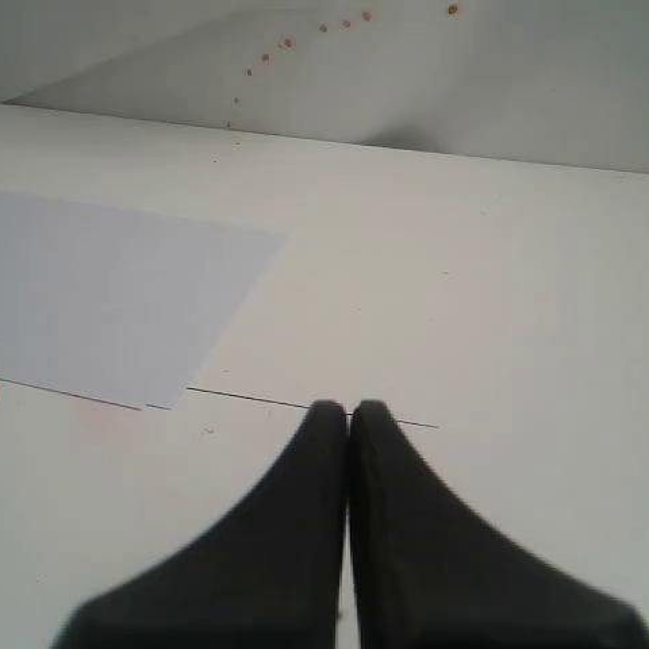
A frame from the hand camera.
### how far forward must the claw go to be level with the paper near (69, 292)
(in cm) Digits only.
33.8

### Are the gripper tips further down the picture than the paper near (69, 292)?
yes

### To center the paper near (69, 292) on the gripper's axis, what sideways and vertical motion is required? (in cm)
18.4 to the left; 8.5 down

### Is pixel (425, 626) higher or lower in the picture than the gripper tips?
lower

